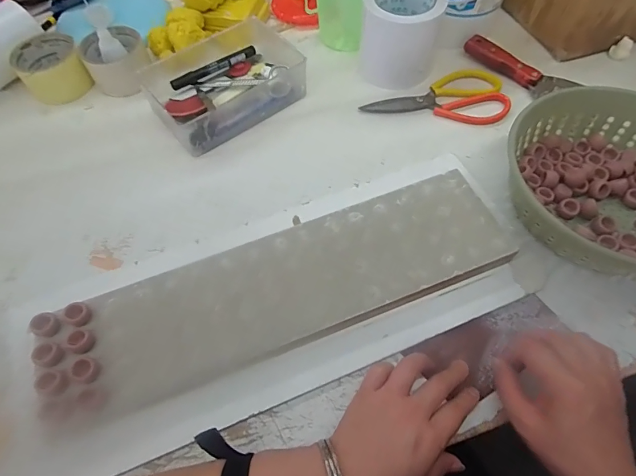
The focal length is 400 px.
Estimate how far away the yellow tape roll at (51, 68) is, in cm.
57.6
